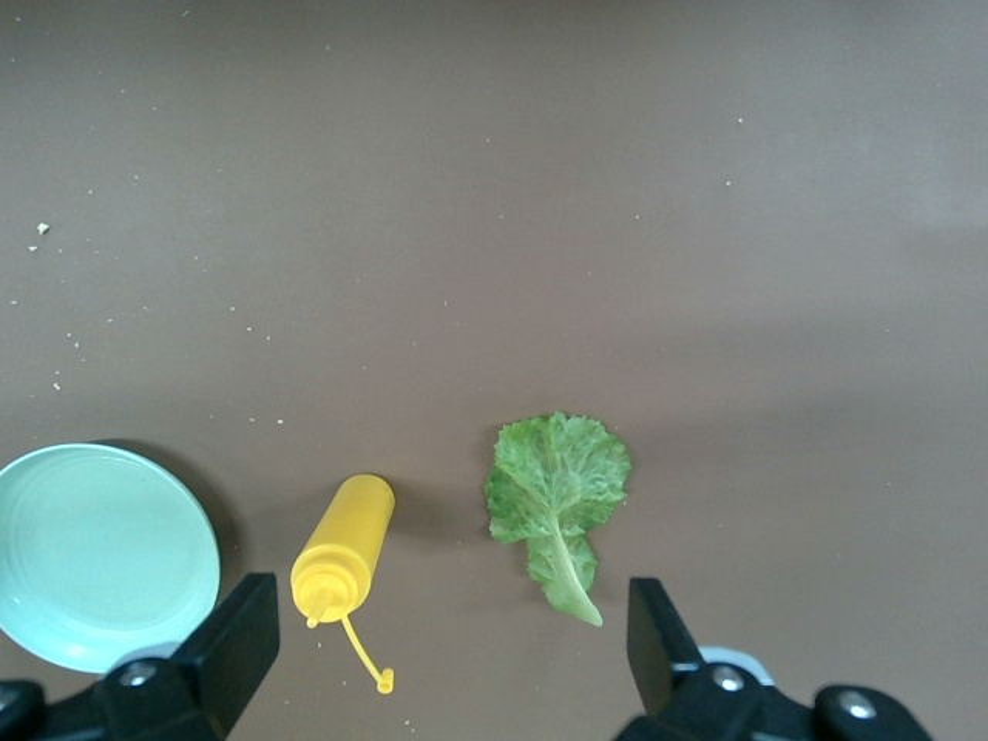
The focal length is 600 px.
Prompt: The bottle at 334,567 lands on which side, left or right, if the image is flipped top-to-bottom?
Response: Left.

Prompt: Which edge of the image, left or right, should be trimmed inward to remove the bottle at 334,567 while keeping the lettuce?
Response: Left.

